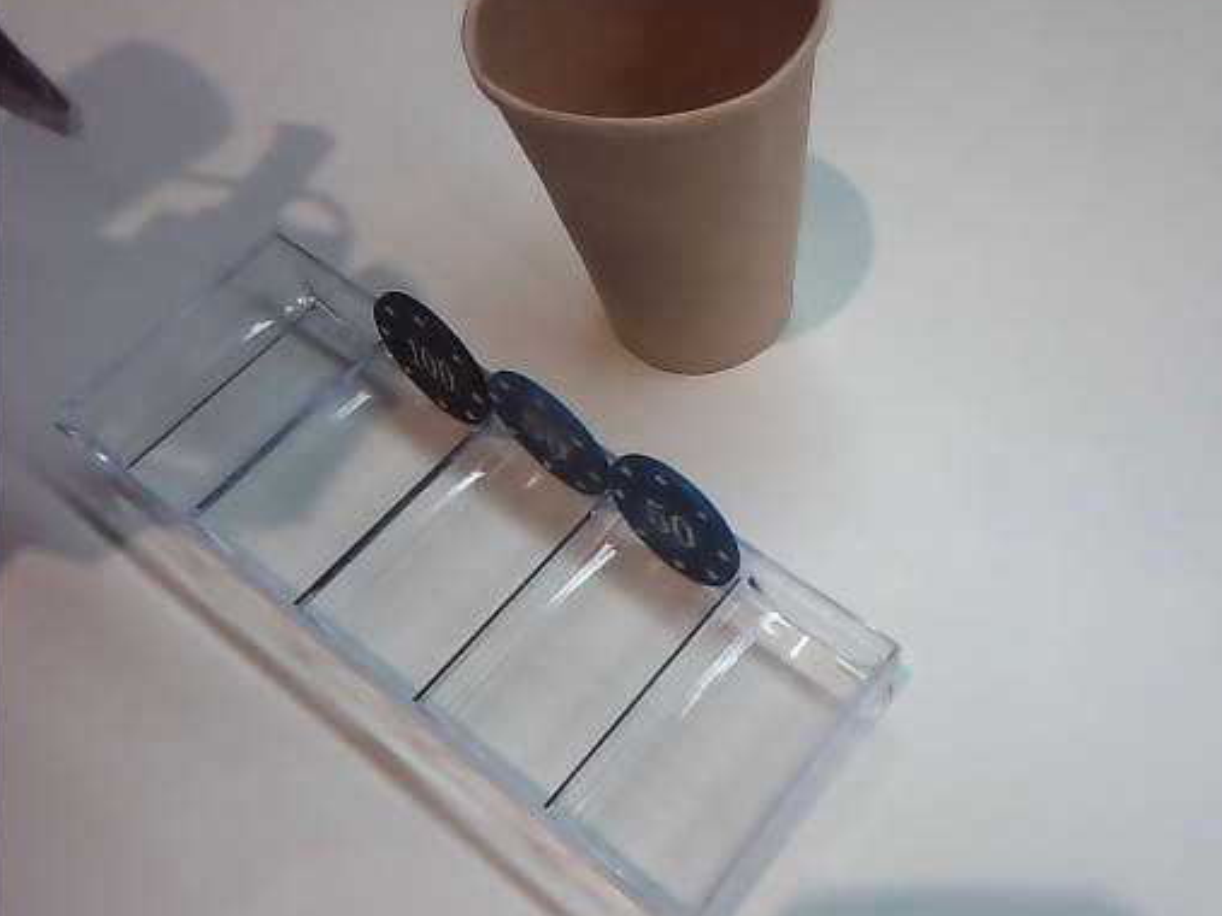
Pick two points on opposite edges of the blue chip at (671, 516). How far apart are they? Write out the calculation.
Real span ≈ 3.7 cm
Edges: (617, 462), (733, 578)
Span in pixels = √((733 − 617)² + (578 − 462)²) = 164 px
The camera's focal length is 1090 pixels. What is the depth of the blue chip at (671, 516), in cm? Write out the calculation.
Distance = focal length × real span / span in pixels = 1090 × 3.7 / 164 = 24.6 cm
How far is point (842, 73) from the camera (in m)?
0.348
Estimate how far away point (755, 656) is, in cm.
25.9
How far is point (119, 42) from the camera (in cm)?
37.9
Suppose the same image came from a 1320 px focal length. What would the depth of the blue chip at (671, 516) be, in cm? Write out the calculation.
Distance = focal length × real span / span in pixels = 1320 × 3.7 / 164 = 29.8 cm
